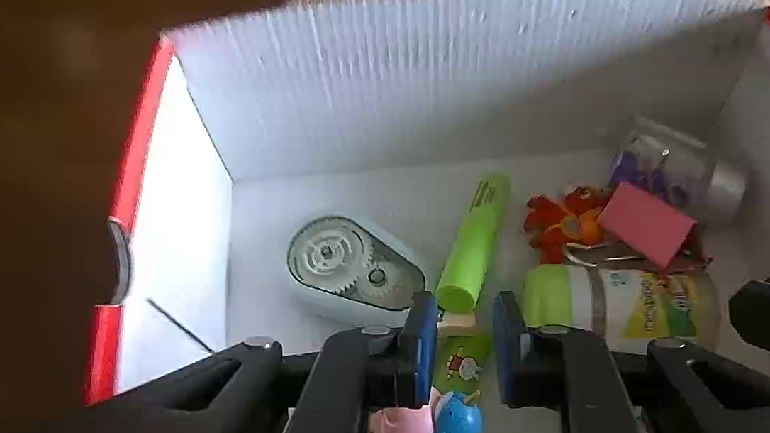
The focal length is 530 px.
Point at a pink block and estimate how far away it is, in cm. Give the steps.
Position in the image: (647, 223)
Endpoints: (629, 246), (661, 199)
Apparent size = √((661 − 629)² + (246 − 199)²) = 57 px
Physical size ≈ 2.6 cm
Depth = focal length × physical size ÷ apparent size = 530 × 2.6 ÷ 57 = 24.2 cm
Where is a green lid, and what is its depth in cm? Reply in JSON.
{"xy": [548, 297], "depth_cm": 20.1}
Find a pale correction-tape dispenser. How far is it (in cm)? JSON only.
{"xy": [356, 272], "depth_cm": 22.6}
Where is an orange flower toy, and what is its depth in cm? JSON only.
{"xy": [562, 219], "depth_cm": 25.4}
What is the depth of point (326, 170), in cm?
27.4
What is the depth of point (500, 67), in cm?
23.4
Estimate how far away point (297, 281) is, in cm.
22.5
